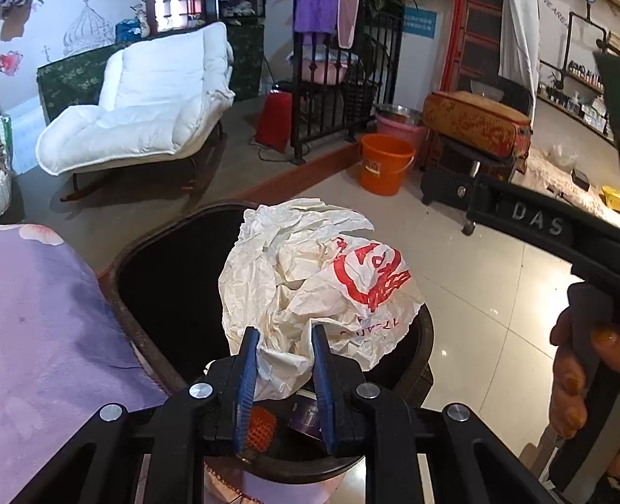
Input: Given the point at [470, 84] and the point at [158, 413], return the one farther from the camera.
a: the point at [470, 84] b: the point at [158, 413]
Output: a: the point at [470, 84]
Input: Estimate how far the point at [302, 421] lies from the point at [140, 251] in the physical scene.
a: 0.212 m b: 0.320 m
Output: b: 0.320 m
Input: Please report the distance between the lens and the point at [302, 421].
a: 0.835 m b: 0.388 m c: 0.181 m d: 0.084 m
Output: b: 0.388 m
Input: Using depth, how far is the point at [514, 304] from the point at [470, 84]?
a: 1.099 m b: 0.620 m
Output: a: 1.099 m
